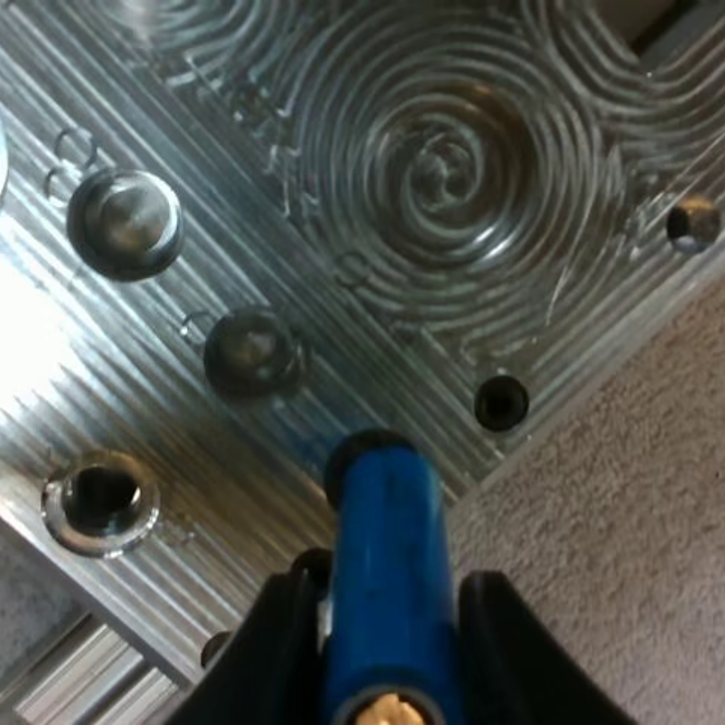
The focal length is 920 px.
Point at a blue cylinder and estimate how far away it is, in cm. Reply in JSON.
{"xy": [391, 642], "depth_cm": 9.2}
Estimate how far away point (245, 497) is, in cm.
16.4
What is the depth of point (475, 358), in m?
0.166
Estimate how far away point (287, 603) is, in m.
0.094
